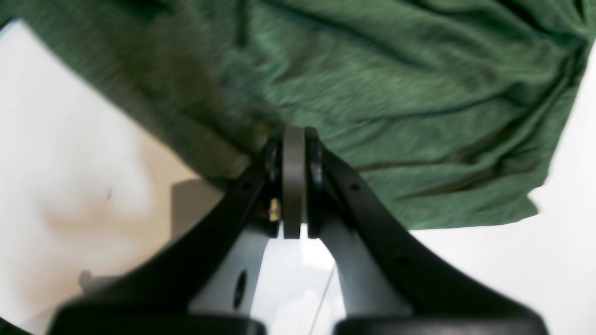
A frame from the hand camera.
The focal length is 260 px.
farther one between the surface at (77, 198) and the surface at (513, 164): the surface at (513, 164)
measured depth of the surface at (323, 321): 0.172 metres
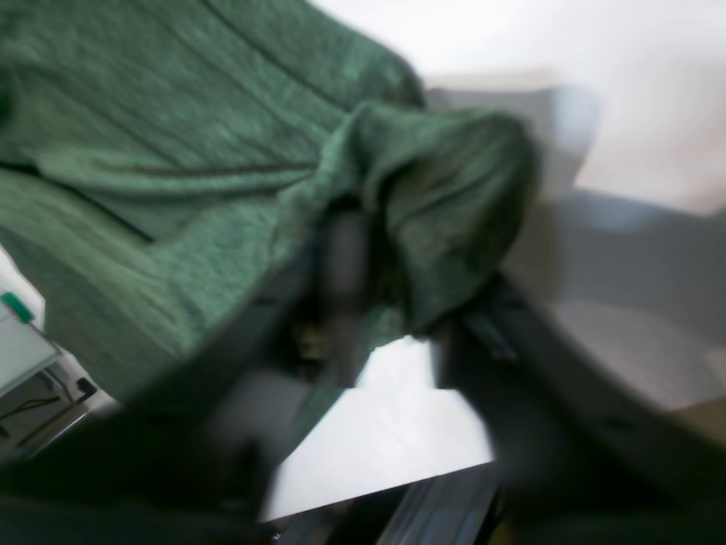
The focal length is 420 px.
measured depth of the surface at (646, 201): 0.079 metres
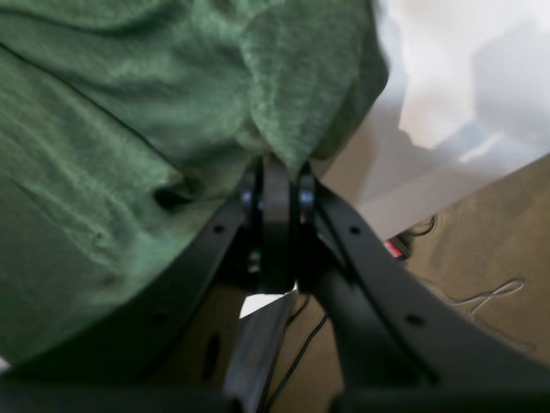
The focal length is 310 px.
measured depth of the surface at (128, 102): 0.173 metres
